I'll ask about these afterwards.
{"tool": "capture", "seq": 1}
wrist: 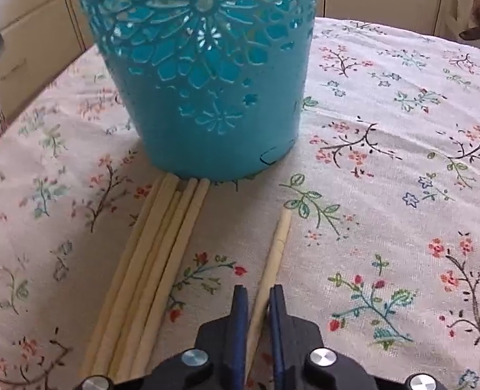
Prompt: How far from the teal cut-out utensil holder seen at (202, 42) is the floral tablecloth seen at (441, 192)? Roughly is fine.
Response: 6 inches

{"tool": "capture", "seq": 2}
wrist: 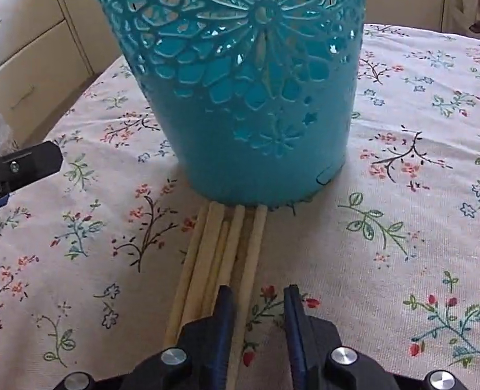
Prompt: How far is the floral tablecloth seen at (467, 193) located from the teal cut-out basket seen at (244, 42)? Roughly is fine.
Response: 5 inches

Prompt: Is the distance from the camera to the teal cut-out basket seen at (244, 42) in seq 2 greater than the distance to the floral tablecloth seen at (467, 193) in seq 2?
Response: nope

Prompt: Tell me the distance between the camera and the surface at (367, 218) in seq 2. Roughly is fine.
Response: 6 inches

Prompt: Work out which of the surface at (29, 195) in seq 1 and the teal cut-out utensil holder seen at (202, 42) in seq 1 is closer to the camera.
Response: the teal cut-out utensil holder seen at (202, 42) in seq 1

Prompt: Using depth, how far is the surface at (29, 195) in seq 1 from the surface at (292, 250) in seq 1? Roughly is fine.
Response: 7 inches

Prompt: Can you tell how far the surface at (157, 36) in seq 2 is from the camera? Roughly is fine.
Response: 4 inches

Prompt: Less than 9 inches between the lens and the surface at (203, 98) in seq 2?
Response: yep

